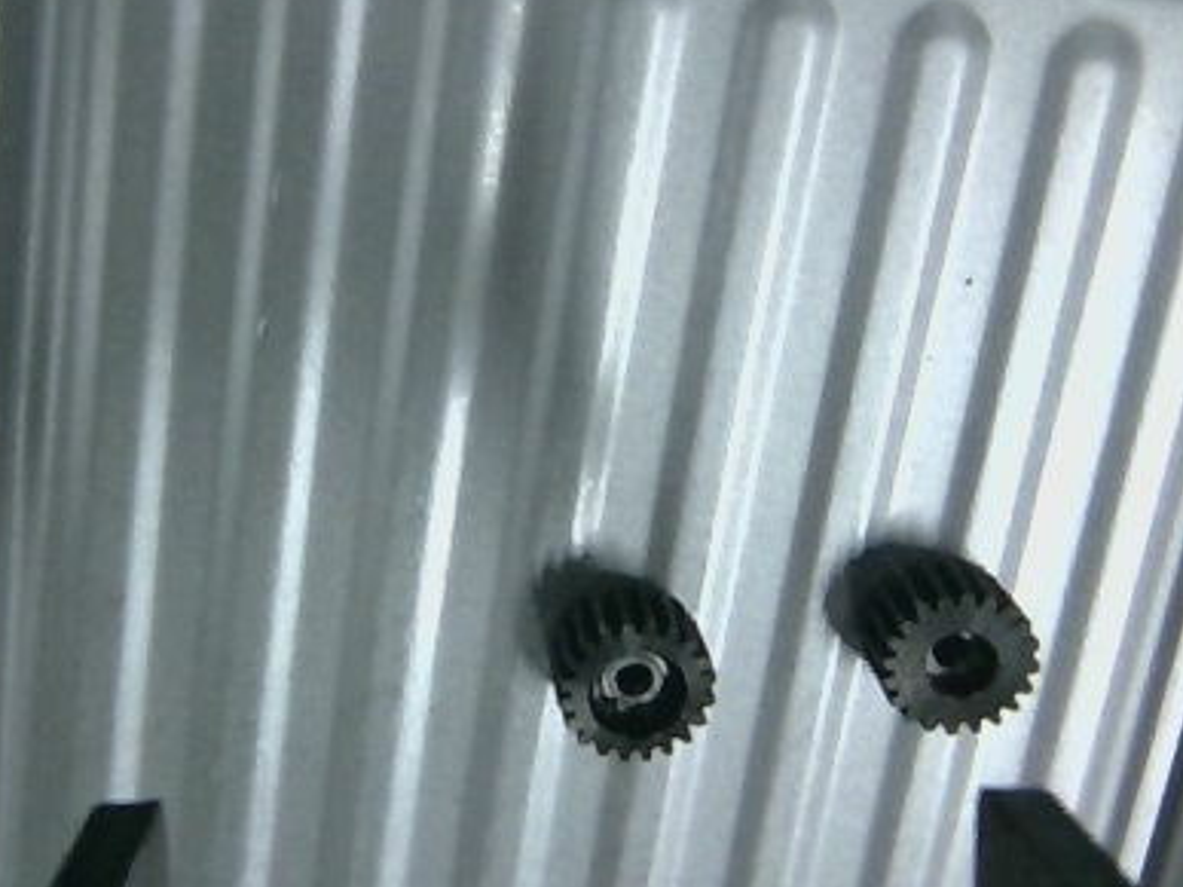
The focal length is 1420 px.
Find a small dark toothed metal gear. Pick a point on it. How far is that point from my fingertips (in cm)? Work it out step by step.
Where the fingertips would meet: pixel (563, 836), depth ~ 16.0 cm
Small dark toothed metal gear: pixel (946, 637), depth ~ 19.6 cm
Forward = object depth - fingertip depth = 19.6 - 16.0 = 3.6 cm
Right of the fingertips ~ 5.5 cm
Down from the fingertips ~ -1.4 cm
Straight-line distance = sqrt(forward**2 + right**2 + down**2) = sqrt(3.6**2 + 5.5**2 + (-1.4)**2) = 6.7 cm
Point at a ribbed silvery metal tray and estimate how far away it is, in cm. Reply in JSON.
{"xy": [463, 142], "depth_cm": 18.5}
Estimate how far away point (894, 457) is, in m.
0.20
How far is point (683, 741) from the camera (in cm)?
20.6
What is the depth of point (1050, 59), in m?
0.18
